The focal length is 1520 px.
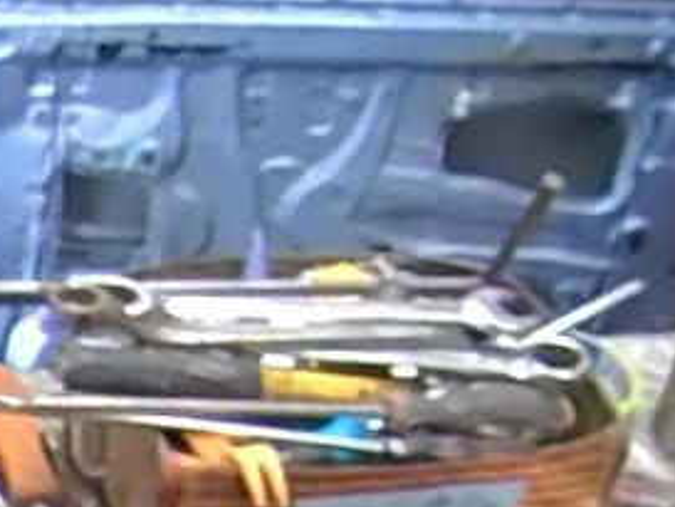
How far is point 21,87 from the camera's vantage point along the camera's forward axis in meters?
1.641

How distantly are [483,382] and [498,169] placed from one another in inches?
39.45

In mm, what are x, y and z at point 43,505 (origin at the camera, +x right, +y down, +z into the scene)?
(-149, 128, 756)

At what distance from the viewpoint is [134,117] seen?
5.490 feet

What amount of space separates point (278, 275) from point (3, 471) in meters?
0.180

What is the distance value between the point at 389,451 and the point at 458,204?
1.055m

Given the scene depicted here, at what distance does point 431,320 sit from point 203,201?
943mm

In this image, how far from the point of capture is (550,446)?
2.484ft

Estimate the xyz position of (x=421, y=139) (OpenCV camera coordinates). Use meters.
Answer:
(0.094, -0.129, 1.751)

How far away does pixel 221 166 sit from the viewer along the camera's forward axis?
168.6 centimetres

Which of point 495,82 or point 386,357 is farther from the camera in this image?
point 495,82

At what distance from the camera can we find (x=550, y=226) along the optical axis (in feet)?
5.873

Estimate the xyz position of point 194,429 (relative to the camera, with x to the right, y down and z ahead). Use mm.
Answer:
(-66, 81, 697)

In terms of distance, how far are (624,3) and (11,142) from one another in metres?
0.724

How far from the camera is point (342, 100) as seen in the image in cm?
171.3

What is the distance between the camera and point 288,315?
779 mm

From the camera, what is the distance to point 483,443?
2.449ft

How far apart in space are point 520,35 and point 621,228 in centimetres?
26.4

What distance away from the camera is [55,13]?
1.640 meters
